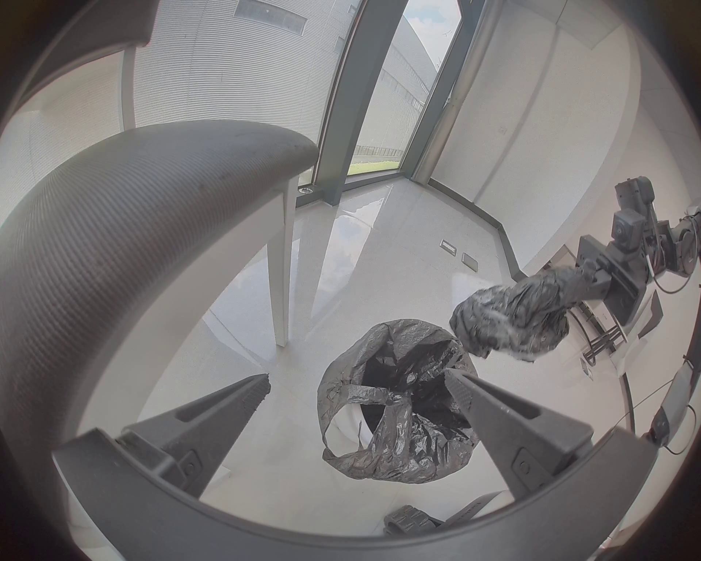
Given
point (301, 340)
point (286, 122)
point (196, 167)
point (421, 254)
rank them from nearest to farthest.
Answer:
1. point (196, 167)
2. point (301, 340)
3. point (286, 122)
4. point (421, 254)

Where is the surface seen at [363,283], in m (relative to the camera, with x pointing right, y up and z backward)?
(0.046, -0.007, -0.676)

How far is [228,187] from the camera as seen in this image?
0.071 metres

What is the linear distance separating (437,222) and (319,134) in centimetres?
102.1

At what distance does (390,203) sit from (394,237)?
0.447 meters

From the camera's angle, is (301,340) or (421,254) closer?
(301,340)

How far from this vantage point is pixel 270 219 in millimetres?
167

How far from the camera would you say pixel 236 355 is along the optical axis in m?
0.396

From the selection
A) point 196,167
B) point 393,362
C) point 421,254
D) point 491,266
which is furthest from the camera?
point 491,266

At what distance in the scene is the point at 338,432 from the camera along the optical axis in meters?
0.353

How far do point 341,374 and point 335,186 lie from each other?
92.4 cm

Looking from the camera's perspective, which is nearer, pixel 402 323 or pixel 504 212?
pixel 402 323

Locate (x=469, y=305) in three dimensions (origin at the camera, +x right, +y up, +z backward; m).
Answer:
(0.133, -0.027, -0.188)

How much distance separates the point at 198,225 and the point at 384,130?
1662 mm

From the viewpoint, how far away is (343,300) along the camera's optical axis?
600 mm

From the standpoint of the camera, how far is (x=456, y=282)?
0.868m

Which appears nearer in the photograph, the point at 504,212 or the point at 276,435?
the point at 276,435

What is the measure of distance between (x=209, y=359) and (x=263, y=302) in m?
0.209

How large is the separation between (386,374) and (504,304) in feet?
0.748

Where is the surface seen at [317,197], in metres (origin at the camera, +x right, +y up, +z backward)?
(-0.178, 0.451, -0.956)

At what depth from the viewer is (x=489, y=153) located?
1590 mm

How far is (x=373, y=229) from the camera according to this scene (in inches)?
37.41

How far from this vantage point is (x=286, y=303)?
0.332 metres
